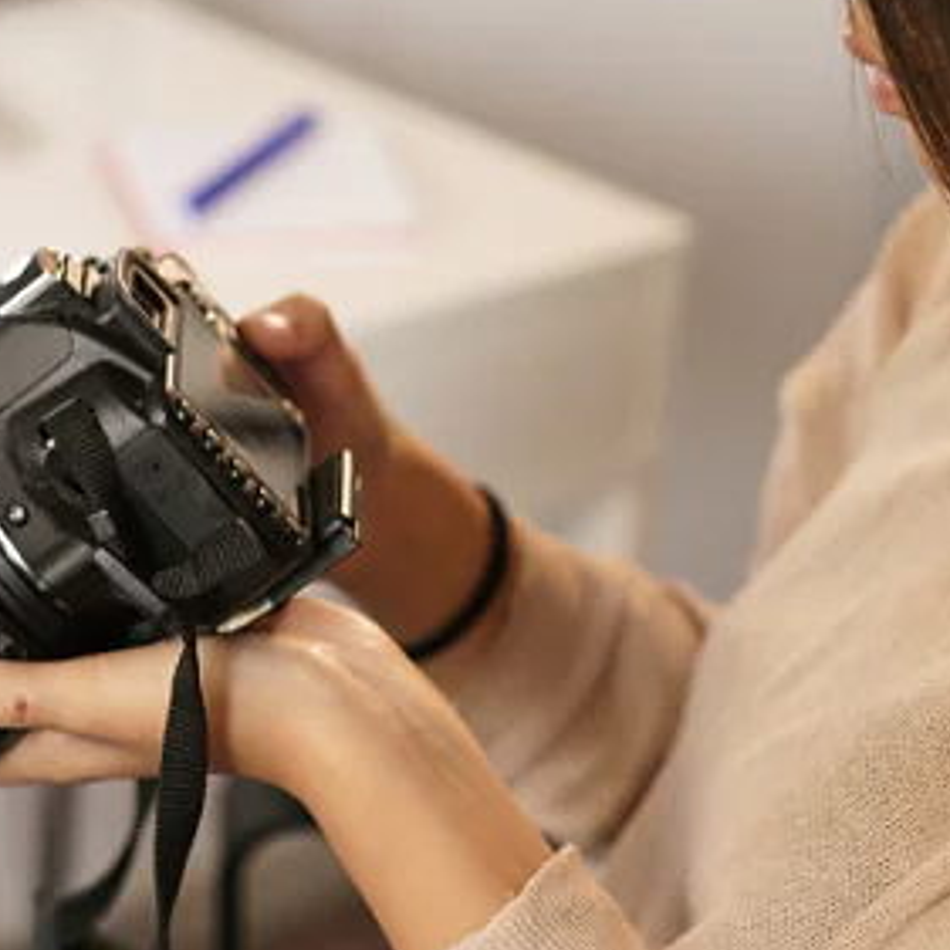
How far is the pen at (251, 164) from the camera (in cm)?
112.2
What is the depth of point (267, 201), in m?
1.111
